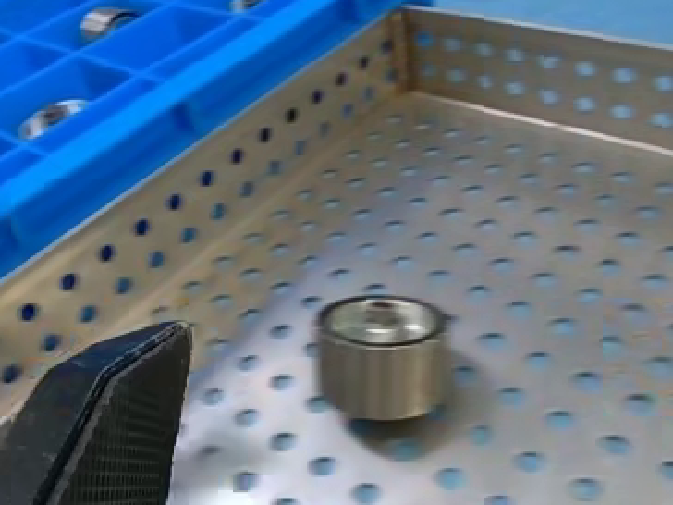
**Question:** Does the point at 269,263 lie beyond 19cm of the camera?
**Answer:** Yep.

**Question:** how far between the point at 269,263 and the point at 326,467
**Answer:** 8.8cm.

**Question:** Give me the range from the camera to the point at 326,467.
**Answer:** 18.6cm.

**Question:** Depth of the point at 570,198 from the viewer?
**Answer:** 24.5cm.

**Question:** Tell me the distance from the camera to the point at 409,147.
**Answer:** 29.1cm.

